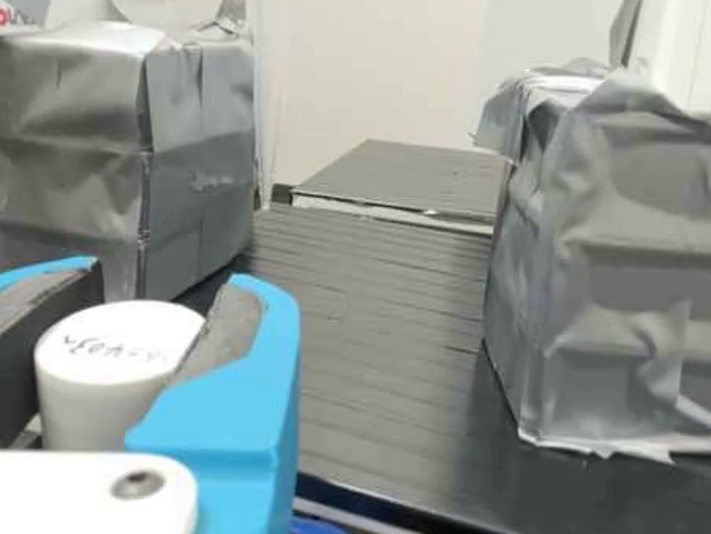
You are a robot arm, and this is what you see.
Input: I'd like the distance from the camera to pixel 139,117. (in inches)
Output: 10.5 in.
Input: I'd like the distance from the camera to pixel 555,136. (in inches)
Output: 8.0 in.
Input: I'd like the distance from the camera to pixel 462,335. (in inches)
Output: 12.1 in.
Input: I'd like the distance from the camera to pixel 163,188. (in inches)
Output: 11.3 in.
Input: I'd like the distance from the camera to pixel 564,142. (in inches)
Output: 7.9 in.
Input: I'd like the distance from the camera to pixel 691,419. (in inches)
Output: 9.1 in.
